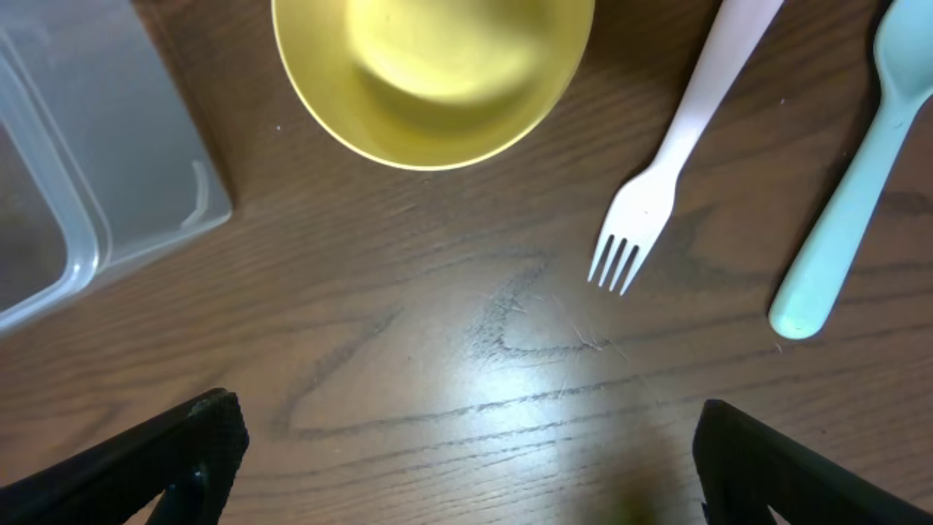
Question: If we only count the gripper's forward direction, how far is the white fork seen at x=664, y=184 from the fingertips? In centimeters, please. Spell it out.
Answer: Thirteen centimetres.

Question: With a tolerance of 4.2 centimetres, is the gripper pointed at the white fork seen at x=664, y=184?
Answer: No.

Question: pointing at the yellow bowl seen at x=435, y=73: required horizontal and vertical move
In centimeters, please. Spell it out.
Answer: Left one centimetre / up six centimetres.

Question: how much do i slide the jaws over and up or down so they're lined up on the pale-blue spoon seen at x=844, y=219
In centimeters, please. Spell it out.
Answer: Right sixteen centimetres / up zero centimetres.

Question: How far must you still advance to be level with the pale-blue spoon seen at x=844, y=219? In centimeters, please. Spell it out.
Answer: Twelve centimetres.

